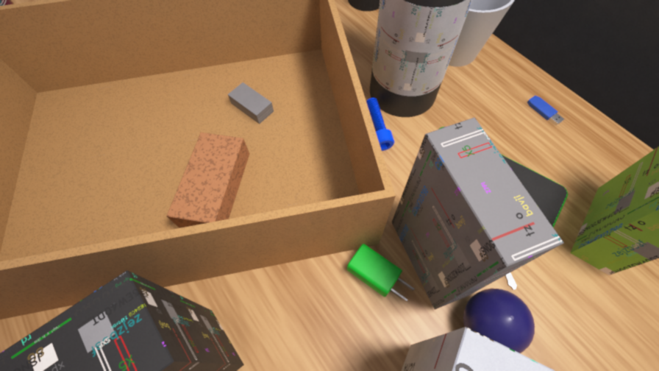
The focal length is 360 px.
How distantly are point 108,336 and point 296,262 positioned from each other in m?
0.198

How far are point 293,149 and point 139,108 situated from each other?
0.698ft

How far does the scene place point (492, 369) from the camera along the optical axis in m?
0.182

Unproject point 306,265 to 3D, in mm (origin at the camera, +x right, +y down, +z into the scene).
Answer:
(-24, 82, 369)

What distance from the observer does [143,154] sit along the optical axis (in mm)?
431

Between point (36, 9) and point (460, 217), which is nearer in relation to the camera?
point (460, 217)

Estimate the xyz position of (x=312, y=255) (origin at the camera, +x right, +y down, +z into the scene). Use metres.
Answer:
(-0.017, 0.071, 0.364)

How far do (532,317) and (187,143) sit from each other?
40.4 centimetres

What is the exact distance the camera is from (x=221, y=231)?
0.873 feet

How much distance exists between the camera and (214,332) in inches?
11.90

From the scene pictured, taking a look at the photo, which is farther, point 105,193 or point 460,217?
point 105,193

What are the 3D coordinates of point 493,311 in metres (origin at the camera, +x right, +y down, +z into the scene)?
(0.136, 0.104, 0.295)

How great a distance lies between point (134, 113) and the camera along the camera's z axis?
0.459 m

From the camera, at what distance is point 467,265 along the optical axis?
0.810 ft

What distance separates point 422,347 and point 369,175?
0.147 metres

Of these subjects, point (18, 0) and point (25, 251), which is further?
point (18, 0)

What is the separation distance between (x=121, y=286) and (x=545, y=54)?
681 mm

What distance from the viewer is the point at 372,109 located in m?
0.437

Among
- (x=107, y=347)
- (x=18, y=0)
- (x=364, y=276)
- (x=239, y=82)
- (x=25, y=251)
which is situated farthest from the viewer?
(x=18, y=0)

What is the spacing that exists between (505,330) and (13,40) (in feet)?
1.935

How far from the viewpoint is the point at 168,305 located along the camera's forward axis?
0.235 metres

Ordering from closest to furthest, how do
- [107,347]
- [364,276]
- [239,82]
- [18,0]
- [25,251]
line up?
[107,347], [364,276], [25,251], [239,82], [18,0]

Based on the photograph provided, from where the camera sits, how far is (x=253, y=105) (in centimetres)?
44.0
